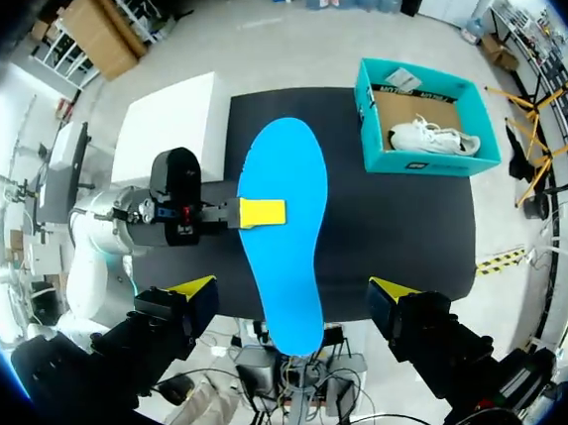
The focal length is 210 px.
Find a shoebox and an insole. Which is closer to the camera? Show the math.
Shoebox: pixel (393, 91), depth ~ 55.2 cm
Insole: pixel (284, 165), depth ~ 20.2 cm
Compare the depths: 20.2 < 55.2
Closer: insole
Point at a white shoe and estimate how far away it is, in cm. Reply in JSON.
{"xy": [418, 136], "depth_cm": 47.2}
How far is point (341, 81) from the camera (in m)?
1.425
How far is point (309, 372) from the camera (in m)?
1.019
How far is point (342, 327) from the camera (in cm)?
108.5
